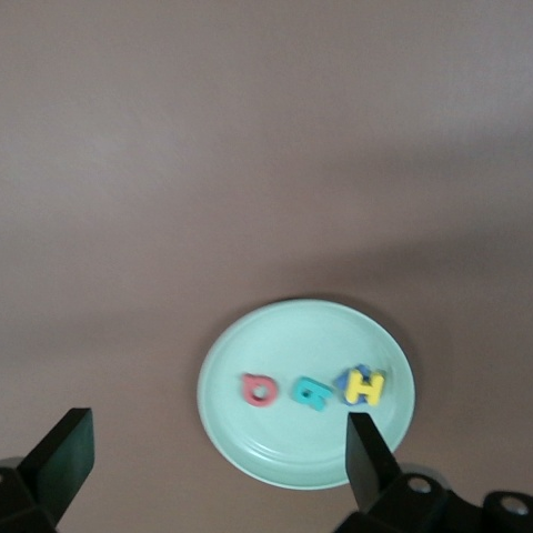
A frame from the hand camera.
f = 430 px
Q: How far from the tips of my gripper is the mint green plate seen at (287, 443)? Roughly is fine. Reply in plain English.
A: Distance is 302 millimeters.
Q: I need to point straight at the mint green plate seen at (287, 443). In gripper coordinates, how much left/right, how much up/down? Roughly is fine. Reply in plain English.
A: Move 50 millimeters to the right and 138 millimeters down.
